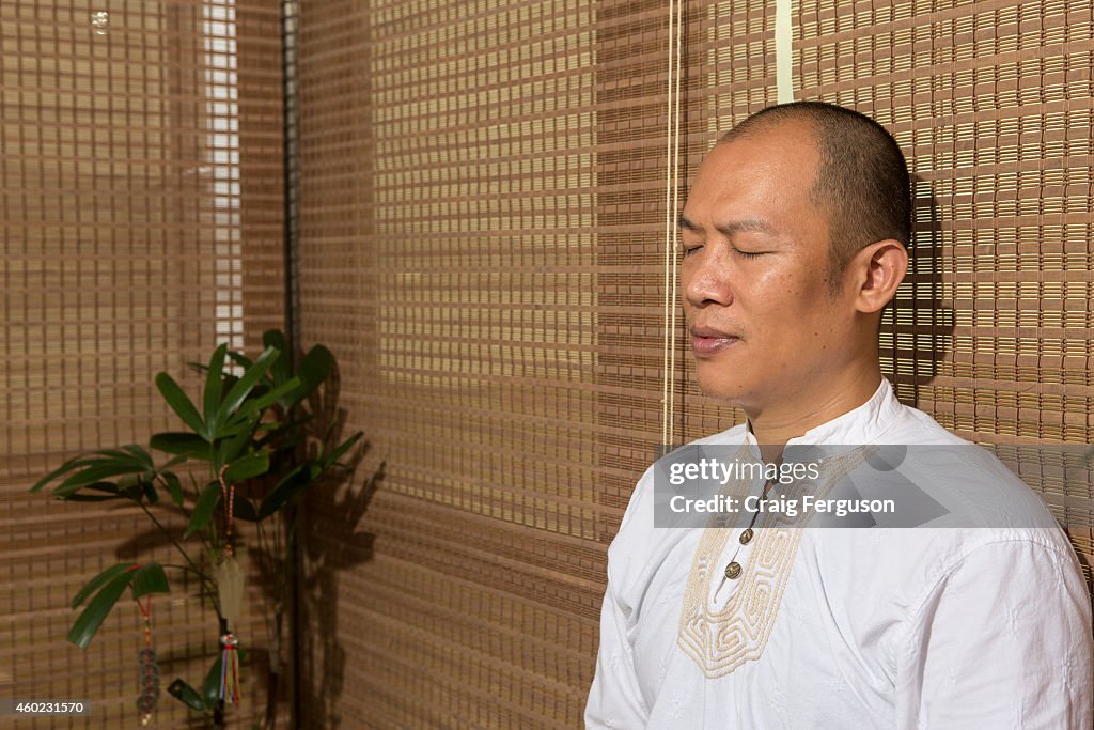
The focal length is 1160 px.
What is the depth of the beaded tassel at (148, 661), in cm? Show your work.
Edges: (148, 597), (147, 725)
Actual span ≈ 26.7 cm
Span in the image = sqrt((148 - 147)^2 + (725 - 597)^2) = 128 px
Distance = focal length * actual span / span in the image = 1160 * 26.7 / 128 = 242.0 cm
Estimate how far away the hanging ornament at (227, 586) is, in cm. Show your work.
Edges: (232, 556), (232, 626)
Actual span ≈ 14.5 cm
Span in the image = 626 - 556 = 70 px
Distance = focal length * actual span / span in the image = 1160 * 14.5 / 70 = 240.3 cm
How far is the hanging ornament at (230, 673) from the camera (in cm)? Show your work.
Edges: (230, 633), (229, 704)
Actual span ≈ 14.9 cm
Span in the image = sqrt((230 - 229)^2 + (704 - 633)^2) = 71 px
Distance = focal length * actual span / span in the image = 1160 * 14.9 / 71 = 243.4 cm
